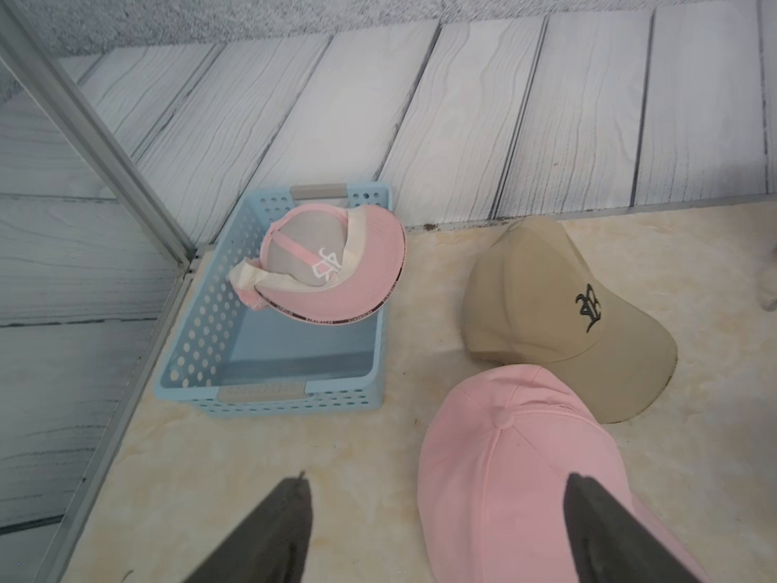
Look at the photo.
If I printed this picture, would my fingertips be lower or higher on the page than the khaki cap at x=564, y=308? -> The fingertips are lower in the picture.
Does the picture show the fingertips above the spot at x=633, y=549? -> Yep.
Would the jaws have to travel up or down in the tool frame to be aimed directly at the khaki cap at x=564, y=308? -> For pointing at the khaki cap at x=564, y=308, the required vertical shift in the end effector's frame is down.
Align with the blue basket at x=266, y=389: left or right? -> With the gripper as reference, the blue basket at x=266, y=389 sits to the left.
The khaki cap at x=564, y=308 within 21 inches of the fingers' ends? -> yep
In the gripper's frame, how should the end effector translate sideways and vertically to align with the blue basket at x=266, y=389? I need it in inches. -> In the tool frame, pointing the fingers straight at the blue basket at x=266, y=389 calls for a shift of 5.9 inches left and 5.5 inches down.
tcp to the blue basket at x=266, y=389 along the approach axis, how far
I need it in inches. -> The axial distance from the jaws to the blue basket at x=266, y=389 is 7.5 inches.
